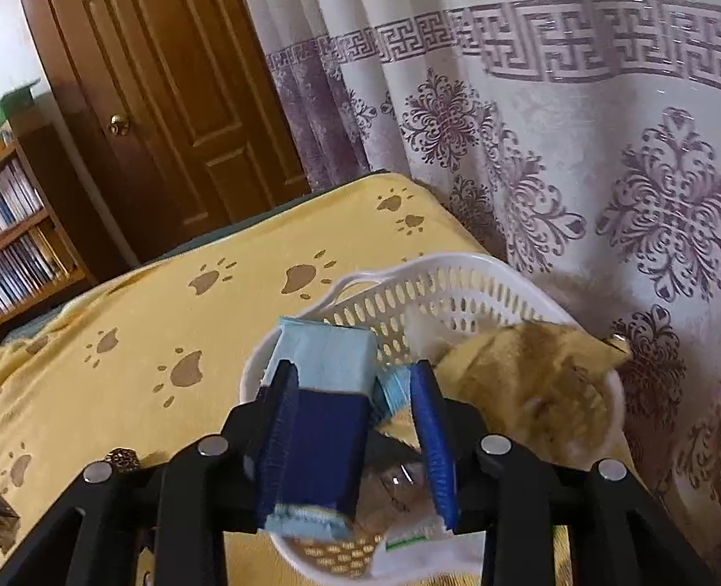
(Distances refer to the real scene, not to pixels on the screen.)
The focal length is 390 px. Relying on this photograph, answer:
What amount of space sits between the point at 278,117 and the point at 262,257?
3.172 feet

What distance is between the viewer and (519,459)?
0.07 m

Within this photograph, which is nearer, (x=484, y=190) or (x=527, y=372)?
(x=527, y=372)

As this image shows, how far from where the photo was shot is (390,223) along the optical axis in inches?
16.74

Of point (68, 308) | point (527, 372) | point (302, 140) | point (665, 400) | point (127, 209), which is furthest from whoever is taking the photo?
point (127, 209)

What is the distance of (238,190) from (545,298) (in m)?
1.32

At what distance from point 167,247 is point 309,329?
140.6 centimetres

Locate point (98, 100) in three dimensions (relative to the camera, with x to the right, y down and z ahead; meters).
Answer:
(-0.917, -0.664, 1.023)

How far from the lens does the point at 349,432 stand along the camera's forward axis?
0.16 metres

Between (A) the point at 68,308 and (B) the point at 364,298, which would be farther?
(A) the point at 68,308

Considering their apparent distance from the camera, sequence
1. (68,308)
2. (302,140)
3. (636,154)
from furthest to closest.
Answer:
1. (302,140)
2. (68,308)
3. (636,154)

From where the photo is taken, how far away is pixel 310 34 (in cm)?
77.0

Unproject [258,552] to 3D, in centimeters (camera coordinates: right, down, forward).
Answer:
(-6.0, 15.9, 19.6)

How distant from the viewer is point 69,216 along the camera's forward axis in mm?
1052

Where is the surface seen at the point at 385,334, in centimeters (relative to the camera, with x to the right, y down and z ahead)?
(1.6, 2.7, 25.8)

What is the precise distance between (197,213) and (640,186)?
141.0 centimetres

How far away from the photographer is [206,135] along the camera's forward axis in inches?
47.39

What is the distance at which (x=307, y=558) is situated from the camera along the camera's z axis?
0.420ft

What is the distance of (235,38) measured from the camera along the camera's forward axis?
3.400 feet

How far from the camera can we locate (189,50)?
3.351 feet

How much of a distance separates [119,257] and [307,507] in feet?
5.00

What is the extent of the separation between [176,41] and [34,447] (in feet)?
4.06

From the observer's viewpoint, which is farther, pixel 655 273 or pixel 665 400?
pixel 665 400
